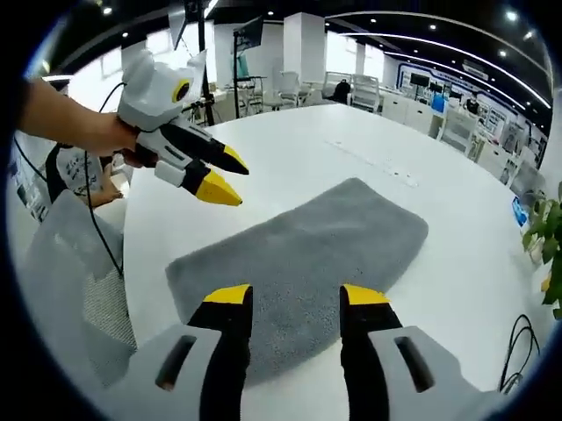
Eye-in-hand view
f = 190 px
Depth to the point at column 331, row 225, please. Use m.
Approximately 0.282 meters.

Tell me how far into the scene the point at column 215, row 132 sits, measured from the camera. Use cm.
Approximately 63.8 centimeters.

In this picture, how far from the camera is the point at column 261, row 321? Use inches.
Approximately 6.9 inches.

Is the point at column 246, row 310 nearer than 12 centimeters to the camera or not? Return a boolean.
True

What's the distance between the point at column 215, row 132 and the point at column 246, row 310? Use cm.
Approximately 70.2 centimeters.

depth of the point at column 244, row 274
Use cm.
Approximately 21.9 centimeters.

